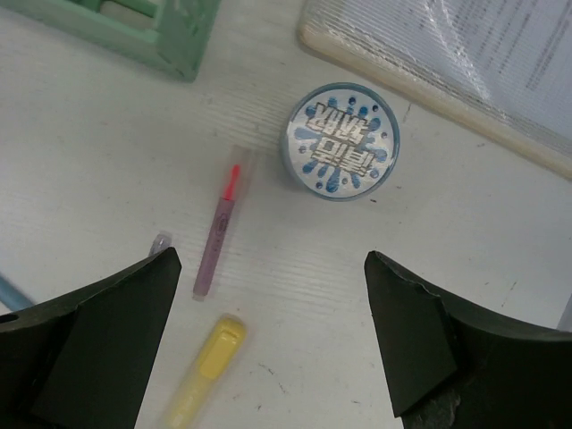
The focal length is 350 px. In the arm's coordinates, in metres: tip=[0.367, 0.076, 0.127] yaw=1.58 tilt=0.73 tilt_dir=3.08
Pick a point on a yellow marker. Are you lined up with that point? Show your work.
Yellow marker: pixel (225, 340)
Spot straight below the gripper: (269, 218)
Error right in the image ≈ -0.033 m
Error up in the image ≈ -0.092 m
Image right, in the arm's axes = (cos(yaw), sin(yaw)) = (cos(1.58), sin(1.58)) = (-0.009, 1.000)
Image up, in the arm's axes = (-sin(yaw), cos(yaw)) = (-1.000, -0.009)
Move = error right × image right + error up × image up = -0.033 × (-0.009, 1.000) + (-0.092) × (-1.000, -0.009) = (0.092, -0.032) m
Target = tip + move = (0.367, 0.076) + (0.092, -0.032) = (0.459, 0.044) m
Length of the move = √(0.092² + (-0.032)²) = 0.097 m
Lined up (within 0.02 m)? 0.097 ≥ 0.02, so no
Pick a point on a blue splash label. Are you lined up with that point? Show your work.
Blue splash label: pixel (340, 142)
Spot straight below the gripper: (269, 218)
Error right in the image ≈ 0.037 m
Error up in the image ≈ 0.052 m
Image right, in the arm's axes = (cos(yaw), sin(yaw)) = (cos(1.58), sin(1.58)) = (-0.009, 1.000)
Image up, in the arm's axes = (-sin(yaw), cos(yaw)) = (-1.000, -0.009)
Move = error right × image right + error up × image up = 0.037 × (-0.009, 1.000) + 0.052 × (-1.000, -0.009) = (-0.052, 0.037) m
Target = tip + move = (0.367, 0.076) + (-0.052, 0.037) = (0.315, 0.113) m
Length of the move = √((-0.052)² + 0.037²) = 0.064 m
Lined up (within 0.02 m)? 0.064 ≥ 0.02, so no
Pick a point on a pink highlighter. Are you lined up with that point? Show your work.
Pink highlighter: pixel (211, 254)
Spot straight below the gripper: (269, 218)
Error right in the image ≈ -0.043 m
Error up in the image ≈ -0.027 m
Image right, in the arm's axes = (cos(yaw), sin(yaw)) = (cos(1.58), sin(1.58)) = (-0.009, 1.000)
Image up, in the arm's axes = (-sin(yaw), cos(yaw)) = (-1.000, -0.009)
Move = error right × image right + error up × image up = -0.043 × (-0.009, 1.000) + (-0.027) × (-1.000, -0.009) = (0.027, -0.043) m
Target = tip + move = (0.367, 0.076) + (0.027, -0.043) = (0.394, 0.033) m
Length of the move = √(0.027² + (-0.043)²) = 0.051 m
Lined up (within 0.02 m)? 0.051 ≥ 0.02, so no
